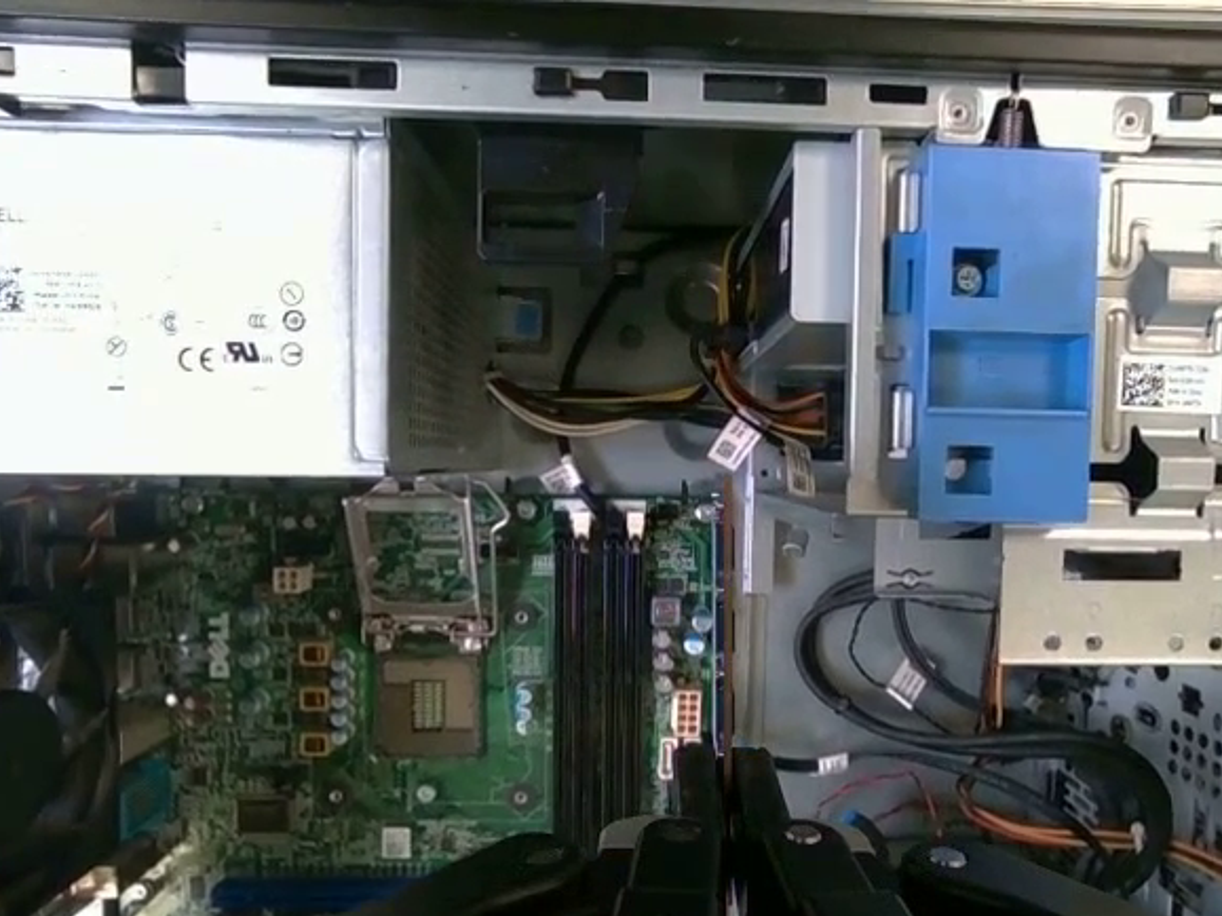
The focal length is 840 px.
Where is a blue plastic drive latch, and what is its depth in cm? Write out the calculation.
Location: (990, 285)
Edge pixels: (982, 521), (997, 148)
Span in pixels = sqrt((997 - 982)^2 + (521 - 148)^2) = 373 px
Physical span ≈ 8.1 cm
Distance = focal length * physical span / span in pixels = 840 * 8.1 / 373 = 18.2 cm
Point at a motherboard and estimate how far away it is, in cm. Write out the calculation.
Location: (427, 676)
Edge pixels: (171, 742), (720, 732)
Span in pixels = sqrt((720 - 171)^2 + (742 - 732)^2) = 549 px
Physical span ≈ 22.2 cm
Distance = focal length * physical span / span in pixels = 840 * 22.2 / 549 = 34.0 cm
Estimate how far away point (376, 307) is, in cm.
18.8
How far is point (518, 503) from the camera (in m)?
0.332
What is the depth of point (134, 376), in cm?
18.7
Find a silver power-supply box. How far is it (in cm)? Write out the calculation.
Location: (226, 300)
Edge pixels: (242, 127), (242, 473)
Span in pixels = 473 - 127 = 346 px
Physical span ≈ 7.7 cm
Distance = focal length * physical span / span in pixels = 840 * 7.7 / 346 = 18.7 cm
